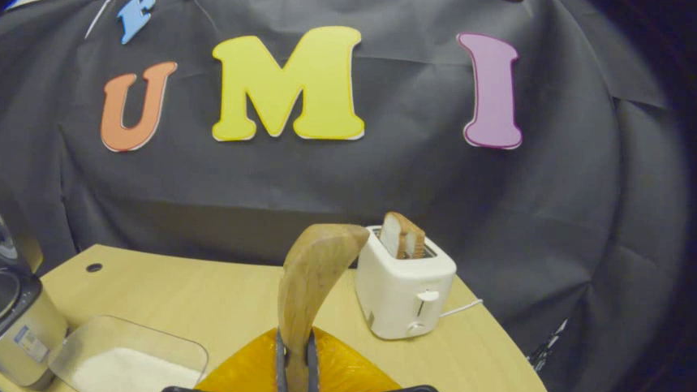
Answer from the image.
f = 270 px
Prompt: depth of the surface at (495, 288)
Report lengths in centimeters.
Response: ~60.9 cm

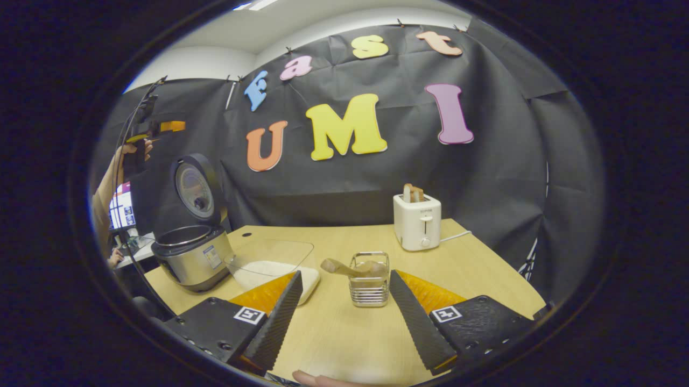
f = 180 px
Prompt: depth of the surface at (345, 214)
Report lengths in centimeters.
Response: ~81.0 cm

